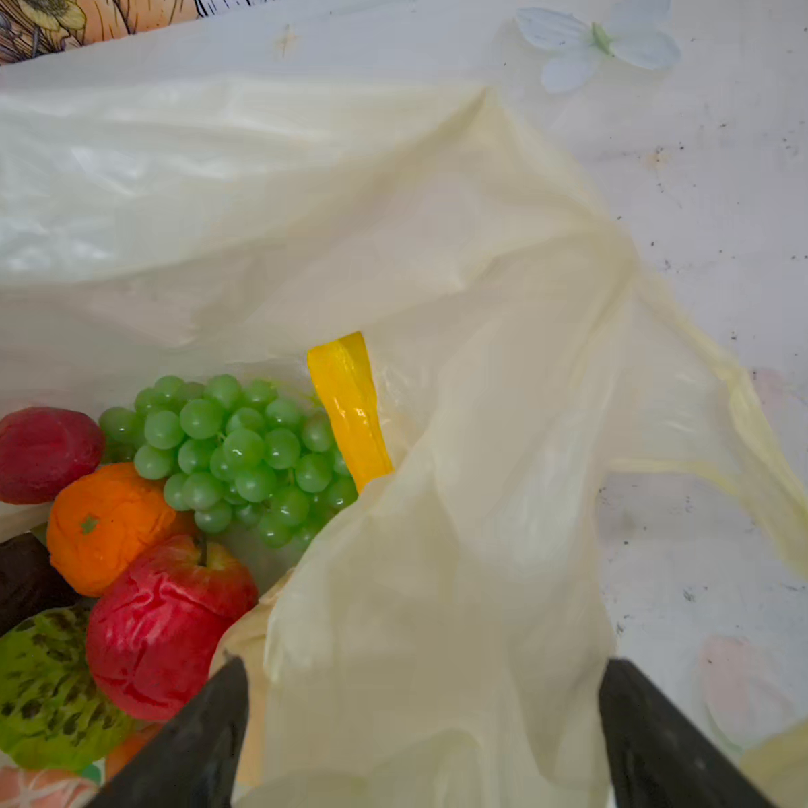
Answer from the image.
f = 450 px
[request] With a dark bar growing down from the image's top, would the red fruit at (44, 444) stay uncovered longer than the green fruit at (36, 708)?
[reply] No.
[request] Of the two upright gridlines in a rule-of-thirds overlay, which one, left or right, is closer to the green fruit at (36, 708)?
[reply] Left.
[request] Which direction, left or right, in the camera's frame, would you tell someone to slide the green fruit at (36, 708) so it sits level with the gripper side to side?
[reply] Right.
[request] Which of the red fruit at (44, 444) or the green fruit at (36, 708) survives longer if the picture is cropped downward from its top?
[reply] The green fruit.
